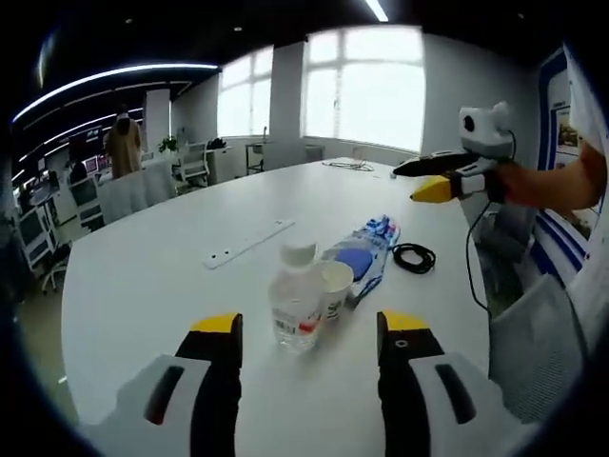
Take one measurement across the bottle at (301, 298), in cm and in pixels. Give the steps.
True span ~ 5.4 cm
Opposite edges: (269, 298), (321, 298)
Apparent span = 321 - 269 = 52 px
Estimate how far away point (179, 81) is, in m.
3.262
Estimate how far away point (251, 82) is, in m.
2.949
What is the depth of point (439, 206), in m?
0.850
